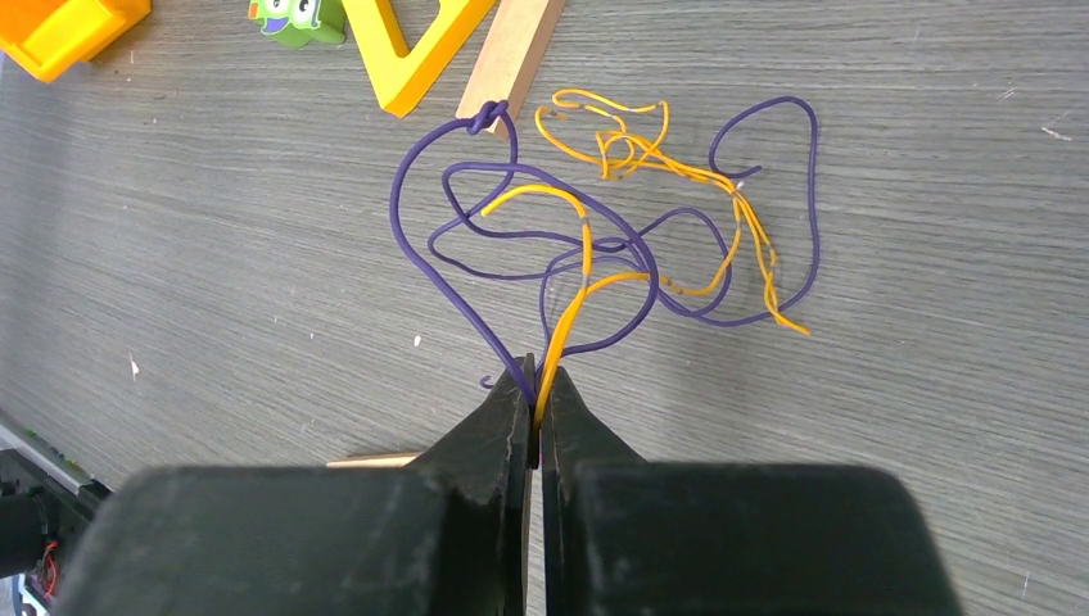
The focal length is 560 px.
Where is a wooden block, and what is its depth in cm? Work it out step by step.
Pixel: (489, 77)
Edges: (483, 47), (537, 69)
Size in the image = √((537 - 483)² + (69 - 47)²) = 58 px
Physical size ≈ 2.8 cm
Depth = focal length · physical size / size in the image = 560 · 2.8 / 58 = 27.0 cm
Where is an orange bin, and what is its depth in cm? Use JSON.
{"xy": [54, 31], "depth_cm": 41.1}
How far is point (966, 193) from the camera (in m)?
0.185
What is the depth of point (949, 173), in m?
0.187
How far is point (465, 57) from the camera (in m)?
0.283
